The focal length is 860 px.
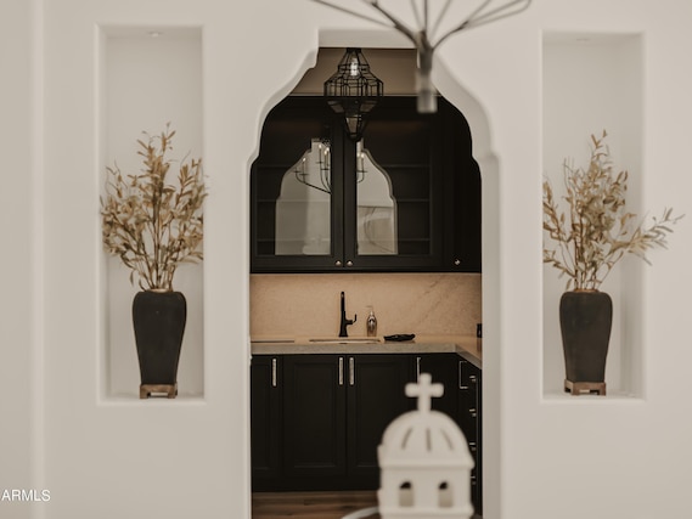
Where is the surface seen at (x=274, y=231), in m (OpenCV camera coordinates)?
(-0.51, -0.20, 6.17)

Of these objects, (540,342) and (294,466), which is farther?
(294,466)

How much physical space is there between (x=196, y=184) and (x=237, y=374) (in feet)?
2.80

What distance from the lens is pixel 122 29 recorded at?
3816 mm

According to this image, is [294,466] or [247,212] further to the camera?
[294,466]

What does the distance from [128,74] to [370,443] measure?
3121mm

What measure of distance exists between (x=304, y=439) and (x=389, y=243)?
151 centimetres

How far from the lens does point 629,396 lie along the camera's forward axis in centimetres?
389

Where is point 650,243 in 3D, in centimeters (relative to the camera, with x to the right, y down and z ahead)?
(136, -7, 384)

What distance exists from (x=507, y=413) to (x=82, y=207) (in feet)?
6.80

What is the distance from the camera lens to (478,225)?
6013 millimetres

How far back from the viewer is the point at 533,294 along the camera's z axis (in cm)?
382

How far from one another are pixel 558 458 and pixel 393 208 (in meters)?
2.79

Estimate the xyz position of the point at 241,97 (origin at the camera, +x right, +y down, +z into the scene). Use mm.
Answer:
(-457, -707, 3771)

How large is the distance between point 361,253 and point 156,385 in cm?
267

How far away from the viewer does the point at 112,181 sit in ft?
12.8

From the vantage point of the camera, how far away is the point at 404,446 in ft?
7.21

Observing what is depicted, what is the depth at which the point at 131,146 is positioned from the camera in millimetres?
3926

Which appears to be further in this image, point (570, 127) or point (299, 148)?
point (299, 148)

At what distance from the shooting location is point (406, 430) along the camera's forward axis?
2.13m

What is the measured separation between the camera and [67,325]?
376 centimetres
